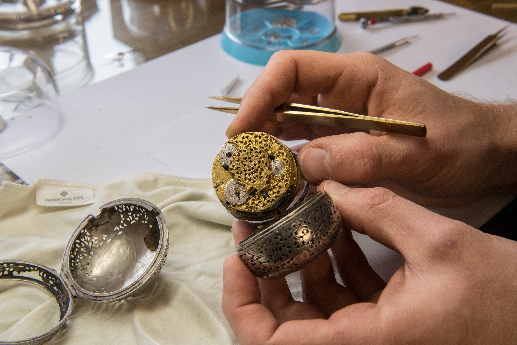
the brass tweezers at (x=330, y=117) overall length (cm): 11.3
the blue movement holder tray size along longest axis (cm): 9.7
